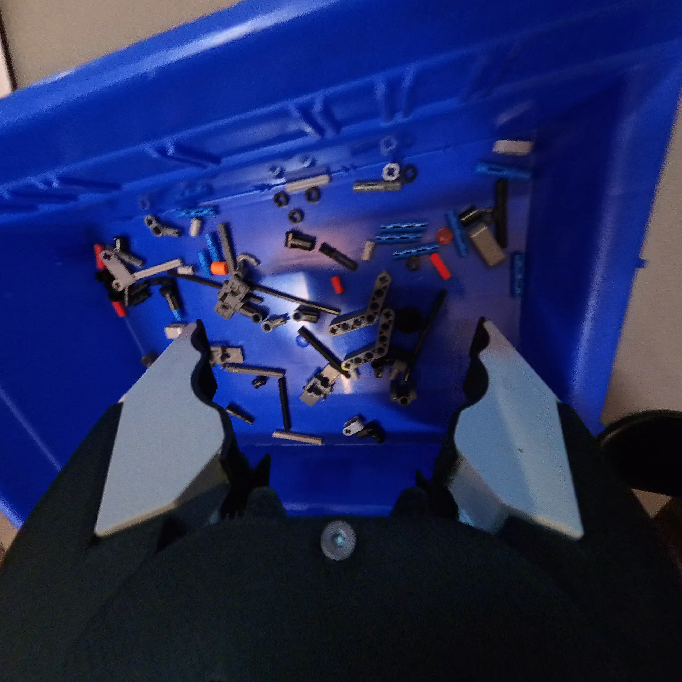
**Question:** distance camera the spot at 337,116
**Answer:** It's 8.6 centimetres away.

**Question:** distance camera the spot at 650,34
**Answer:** It's 6.9 centimetres away.

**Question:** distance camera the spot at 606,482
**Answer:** It's 6.2 centimetres away.

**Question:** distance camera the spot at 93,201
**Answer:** It's 12.8 centimetres away.

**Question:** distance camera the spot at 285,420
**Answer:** It's 21.7 centimetres away.

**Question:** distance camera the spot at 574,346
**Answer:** It's 11.8 centimetres away.

